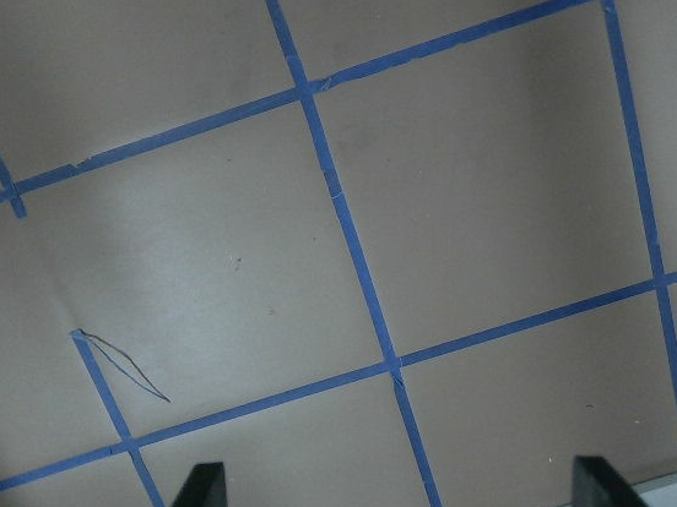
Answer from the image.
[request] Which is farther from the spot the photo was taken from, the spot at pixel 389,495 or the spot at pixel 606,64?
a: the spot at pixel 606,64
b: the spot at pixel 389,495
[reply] b
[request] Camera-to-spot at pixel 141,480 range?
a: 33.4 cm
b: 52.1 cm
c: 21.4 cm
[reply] b
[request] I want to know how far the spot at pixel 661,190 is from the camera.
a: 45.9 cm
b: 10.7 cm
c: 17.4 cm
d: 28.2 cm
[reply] a
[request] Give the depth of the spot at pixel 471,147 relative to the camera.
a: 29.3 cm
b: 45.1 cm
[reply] b
